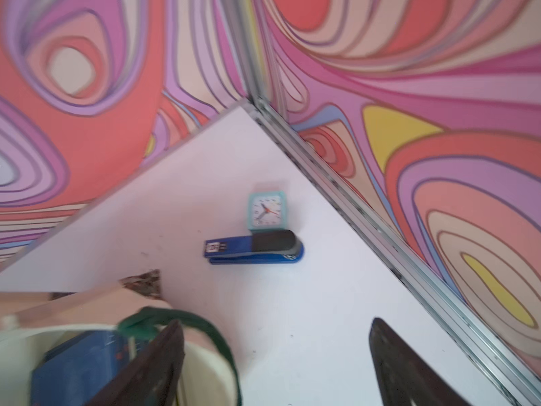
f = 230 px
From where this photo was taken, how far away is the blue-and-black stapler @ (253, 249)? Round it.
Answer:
Approximately 32 centimeters.
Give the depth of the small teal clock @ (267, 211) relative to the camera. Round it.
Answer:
Approximately 37 centimeters.
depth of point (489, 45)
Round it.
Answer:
Approximately 14 centimeters.
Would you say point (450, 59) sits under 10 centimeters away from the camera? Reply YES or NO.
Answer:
NO.
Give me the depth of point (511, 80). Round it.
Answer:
Approximately 14 centimeters.
